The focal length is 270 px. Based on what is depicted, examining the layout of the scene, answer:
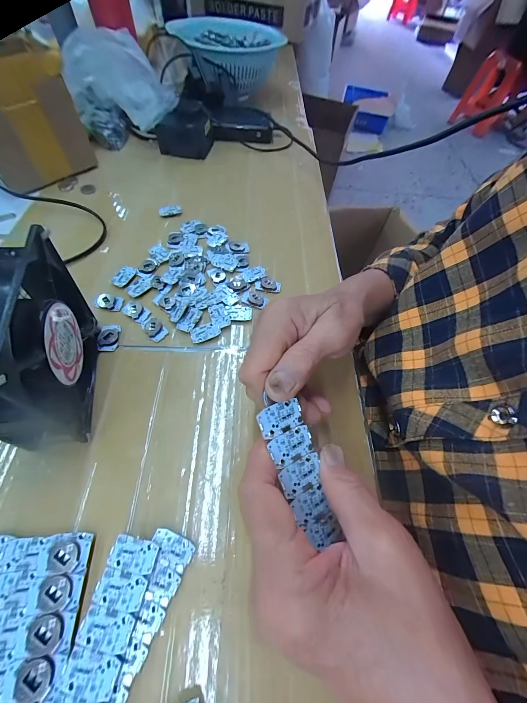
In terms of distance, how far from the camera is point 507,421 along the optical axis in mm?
163

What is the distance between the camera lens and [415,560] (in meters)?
0.117

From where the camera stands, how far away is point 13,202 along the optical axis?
35.2 centimetres

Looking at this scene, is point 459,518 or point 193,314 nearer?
point 459,518

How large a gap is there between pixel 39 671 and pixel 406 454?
0.275 metres

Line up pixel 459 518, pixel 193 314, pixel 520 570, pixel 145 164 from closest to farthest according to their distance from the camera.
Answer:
pixel 520 570
pixel 459 518
pixel 193 314
pixel 145 164

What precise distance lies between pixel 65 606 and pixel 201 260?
313mm

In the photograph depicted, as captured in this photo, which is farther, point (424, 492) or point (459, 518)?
point (424, 492)

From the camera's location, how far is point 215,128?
46.3cm

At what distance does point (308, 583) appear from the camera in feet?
0.345

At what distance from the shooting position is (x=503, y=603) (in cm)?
15.1

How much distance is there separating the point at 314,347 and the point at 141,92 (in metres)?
0.493

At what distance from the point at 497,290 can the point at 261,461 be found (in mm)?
198

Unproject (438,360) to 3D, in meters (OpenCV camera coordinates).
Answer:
(0.136, 0.007, 0.214)

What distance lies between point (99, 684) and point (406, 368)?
11.09 inches

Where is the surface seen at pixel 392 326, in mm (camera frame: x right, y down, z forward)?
(121, -23, 256)

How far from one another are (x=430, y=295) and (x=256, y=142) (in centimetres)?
44.4

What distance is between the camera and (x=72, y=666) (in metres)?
0.152

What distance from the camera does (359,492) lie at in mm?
144

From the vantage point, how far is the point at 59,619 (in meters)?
0.164

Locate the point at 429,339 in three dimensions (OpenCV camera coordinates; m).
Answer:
(0.137, -0.010, 0.227)

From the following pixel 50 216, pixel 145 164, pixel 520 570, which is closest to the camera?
pixel 520 570

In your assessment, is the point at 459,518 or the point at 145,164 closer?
the point at 459,518
